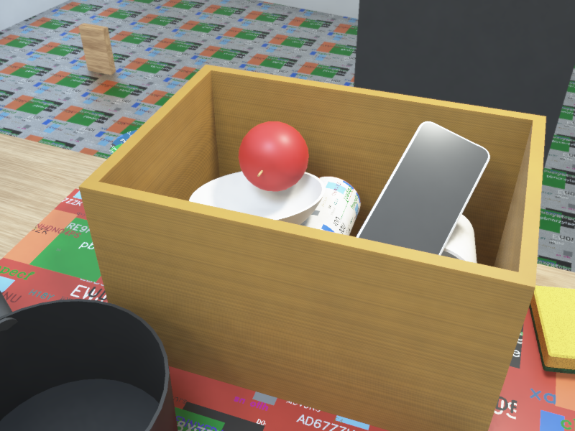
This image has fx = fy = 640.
the phone @ (427, 191)/the spot at (14, 304) closer to camera: The phone @ (427, 191).
closer to camera (the spot at (416, 267) vs the spot at (462, 164)): The spot at (416, 267).
the phone @ (427, 191) → the spot at (252, 136) length: 188 mm.
